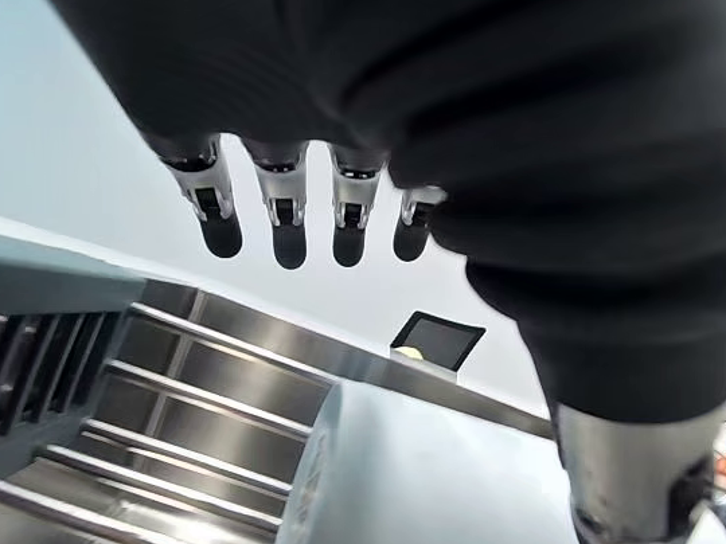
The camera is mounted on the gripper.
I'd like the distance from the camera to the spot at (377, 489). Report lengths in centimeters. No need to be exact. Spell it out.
twelve centimetres
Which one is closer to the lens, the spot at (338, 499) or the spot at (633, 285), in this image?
the spot at (633, 285)
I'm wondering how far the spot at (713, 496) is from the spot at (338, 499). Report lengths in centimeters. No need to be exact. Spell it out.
nine centimetres
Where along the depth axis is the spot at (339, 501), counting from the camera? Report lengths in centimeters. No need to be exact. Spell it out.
twelve centimetres
